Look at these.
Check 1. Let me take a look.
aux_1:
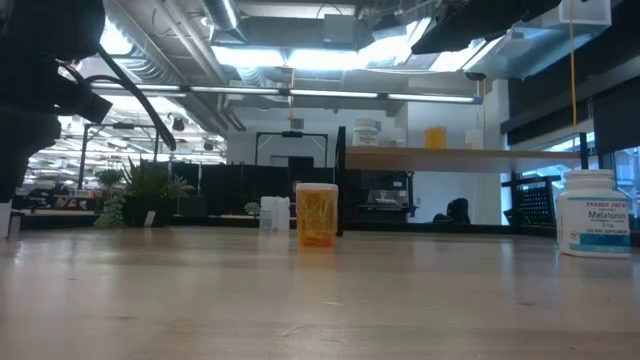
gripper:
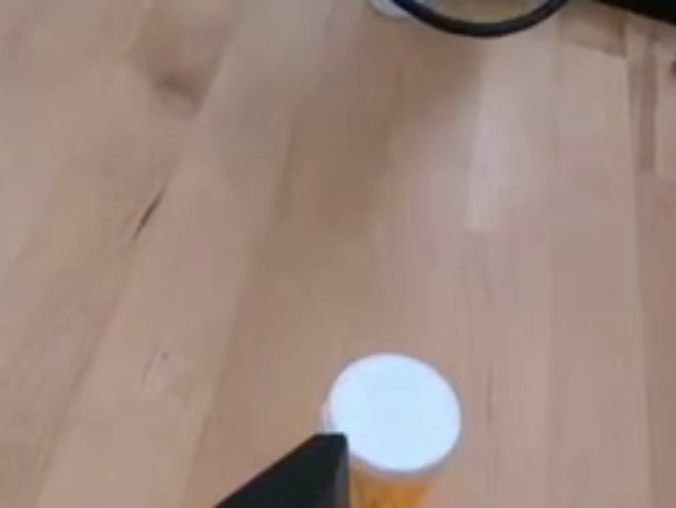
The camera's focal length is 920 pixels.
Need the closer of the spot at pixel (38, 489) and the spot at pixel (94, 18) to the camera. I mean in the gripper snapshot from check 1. the spot at pixel (38, 489)
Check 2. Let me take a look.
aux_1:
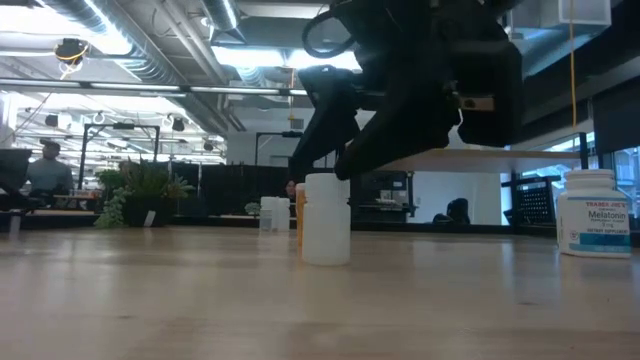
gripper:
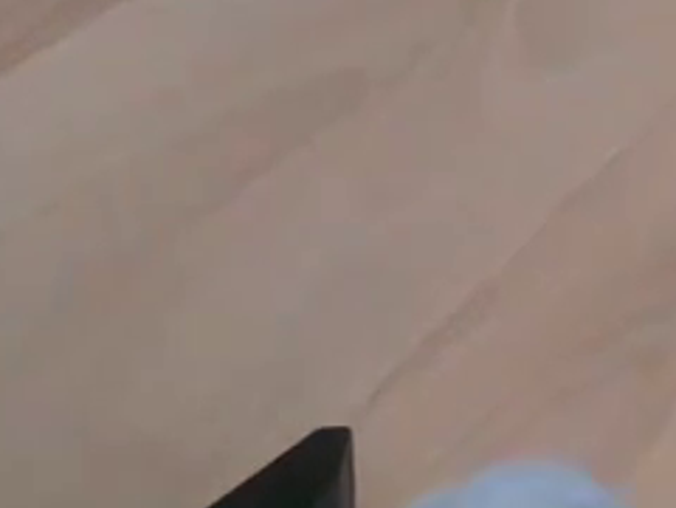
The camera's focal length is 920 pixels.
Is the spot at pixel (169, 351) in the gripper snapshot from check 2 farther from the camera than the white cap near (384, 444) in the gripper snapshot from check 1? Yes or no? no
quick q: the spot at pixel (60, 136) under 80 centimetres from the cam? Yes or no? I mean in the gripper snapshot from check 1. yes
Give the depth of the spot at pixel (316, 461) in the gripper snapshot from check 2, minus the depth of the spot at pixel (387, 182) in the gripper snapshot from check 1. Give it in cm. -37.6 centimetres
